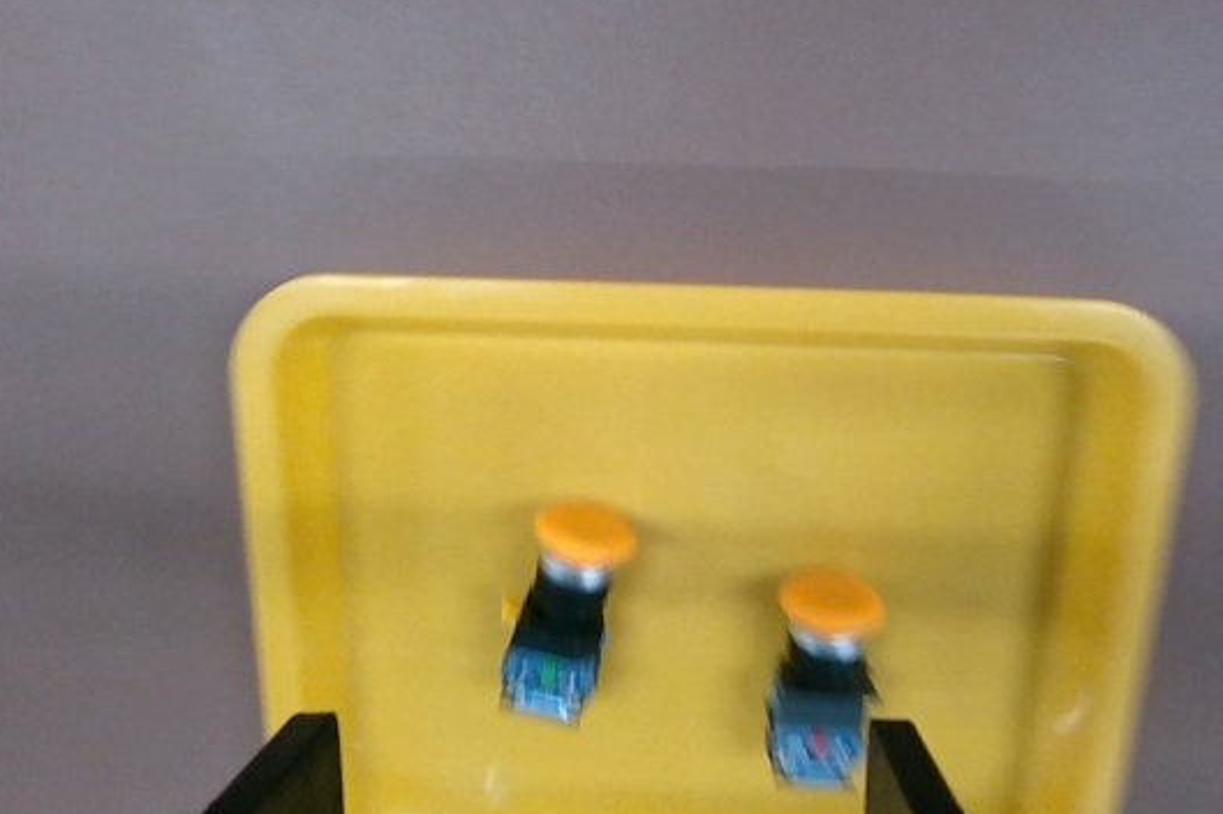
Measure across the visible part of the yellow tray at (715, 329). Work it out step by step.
Physical size ≈ 33.4 cm
Edges: (249, 596), (1153, 626)
Size in pixels = √((1153 − 249)² + (626 − 596)²) = 904 px
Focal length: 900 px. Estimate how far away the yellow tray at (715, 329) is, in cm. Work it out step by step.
Distance = focal length × physical size ÷ size in pixels = 900 × 33.4 ÷ 904 = 33.3 cm
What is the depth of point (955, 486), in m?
0.34
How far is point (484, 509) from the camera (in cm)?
35.0
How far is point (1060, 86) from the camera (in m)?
0.31
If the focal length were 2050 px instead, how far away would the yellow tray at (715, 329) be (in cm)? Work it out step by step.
Distance = focal length × physical size ÷ size in pixels = 2050 × 33.4 ÷ 904 = 75.7 cm
